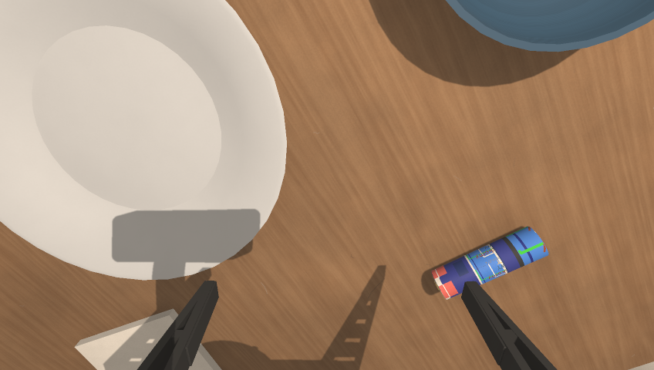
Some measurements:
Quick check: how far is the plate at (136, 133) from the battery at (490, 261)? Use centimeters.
~23.3 centimeters.
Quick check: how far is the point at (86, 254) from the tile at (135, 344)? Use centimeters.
~9.8 centimeters.
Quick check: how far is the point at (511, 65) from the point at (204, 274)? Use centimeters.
~24.0 centimeters.
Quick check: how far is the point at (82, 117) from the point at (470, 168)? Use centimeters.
~23.4 centimeters.
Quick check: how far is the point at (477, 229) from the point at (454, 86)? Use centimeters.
~9.8 centimeters.
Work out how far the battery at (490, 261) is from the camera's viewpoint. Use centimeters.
~20.7 centimeters.
